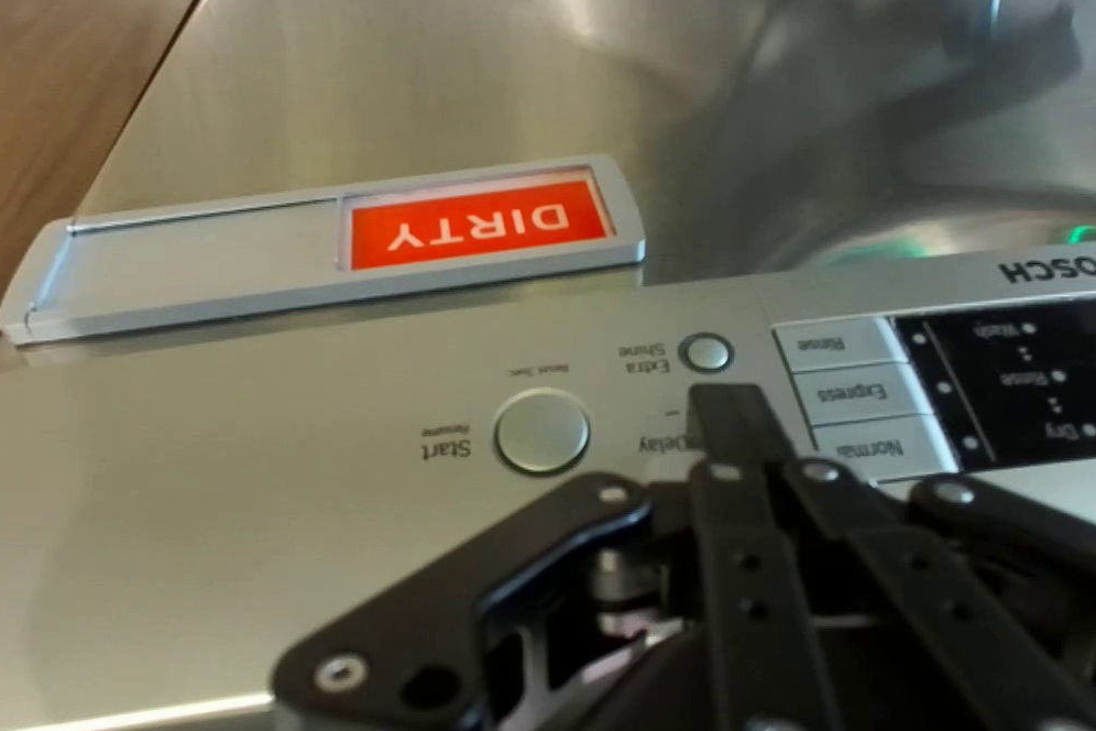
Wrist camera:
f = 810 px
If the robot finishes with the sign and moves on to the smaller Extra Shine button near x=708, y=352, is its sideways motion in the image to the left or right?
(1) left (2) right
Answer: 2
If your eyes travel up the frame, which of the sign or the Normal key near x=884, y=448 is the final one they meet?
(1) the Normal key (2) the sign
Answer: 2
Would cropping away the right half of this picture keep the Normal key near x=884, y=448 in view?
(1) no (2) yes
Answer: 1
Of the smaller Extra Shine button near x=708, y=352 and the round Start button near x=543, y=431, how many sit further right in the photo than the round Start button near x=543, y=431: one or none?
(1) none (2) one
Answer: 2
